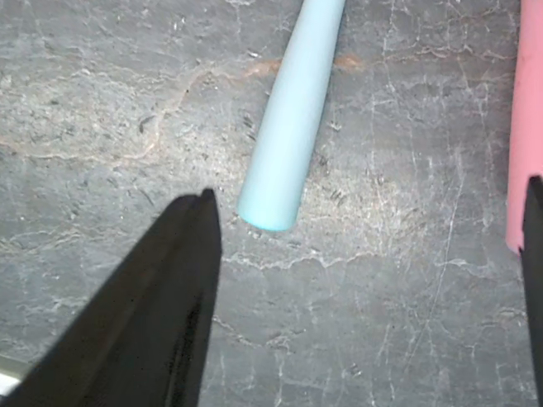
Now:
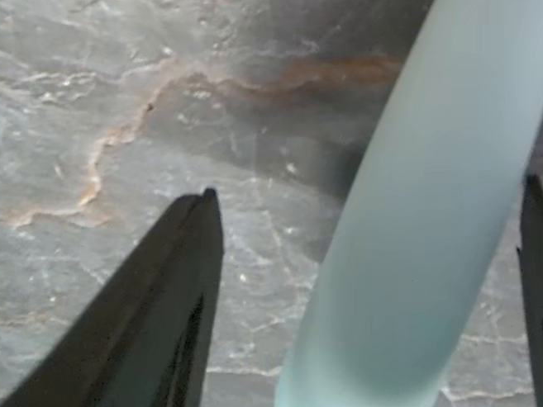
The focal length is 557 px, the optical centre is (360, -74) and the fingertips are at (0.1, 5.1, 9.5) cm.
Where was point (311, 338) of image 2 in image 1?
[250, 183]
